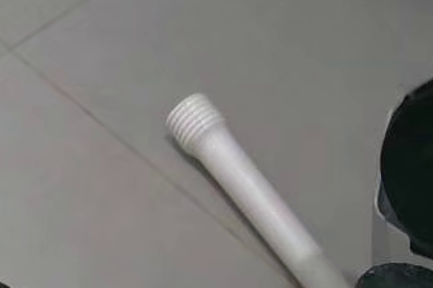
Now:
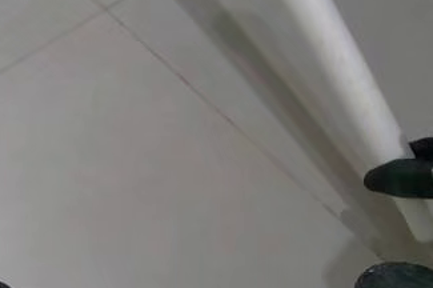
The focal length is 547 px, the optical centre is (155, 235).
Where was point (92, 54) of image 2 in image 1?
[0, 94]
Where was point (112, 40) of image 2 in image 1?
[19, 80]
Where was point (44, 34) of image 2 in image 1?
out of view
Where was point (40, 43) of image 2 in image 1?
out of view
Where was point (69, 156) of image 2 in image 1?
out of view
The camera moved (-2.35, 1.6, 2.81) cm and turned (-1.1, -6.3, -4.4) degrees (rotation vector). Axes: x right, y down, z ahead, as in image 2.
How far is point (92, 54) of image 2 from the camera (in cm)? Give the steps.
Same point in image 1: (0, 94)
Lens distortion: small
Without the rotation = (0, 94) rotated by (1.1, 6.3, 4.4) degrees = (74, 77)
Shift in y = 77 - 54 = 23 px
Pixels from centre = 77 - 235 = -158 px
Depth = (focal length * move down - pixels from centre * move ahead) / shift = (547 * 1.6 - (-158) * 2.81) / 23 = (875.2 - (-443.98)) / 23 = 1319.18 / 23 = 57.4 cm
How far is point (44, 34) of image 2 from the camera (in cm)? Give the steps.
Same point in image 1: out of view, so can't triangulate
Depth by eye ≈ 57.7 cm
